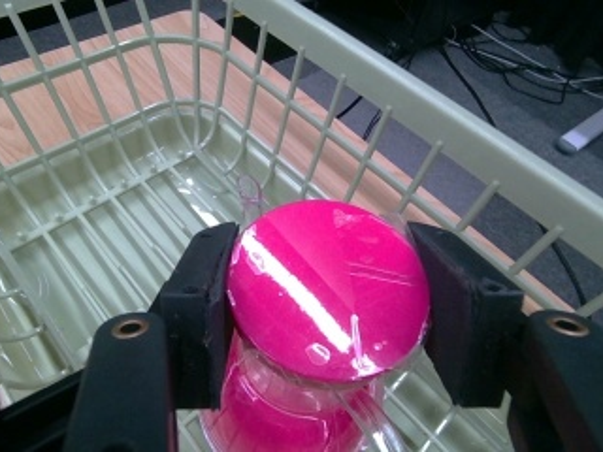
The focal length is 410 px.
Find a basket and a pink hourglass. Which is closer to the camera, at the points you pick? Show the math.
Basket: pixel (70, 157), depth ≈ 26.8 cm
Pink hourglass: pixel (328, 292), depth ≈ 8.3 cm
Comparison: 8.3 < 26.8
Closer to the camera: pink hourglass
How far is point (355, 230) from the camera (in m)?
0.093
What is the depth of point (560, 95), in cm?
150.4
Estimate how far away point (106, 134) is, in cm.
27.7
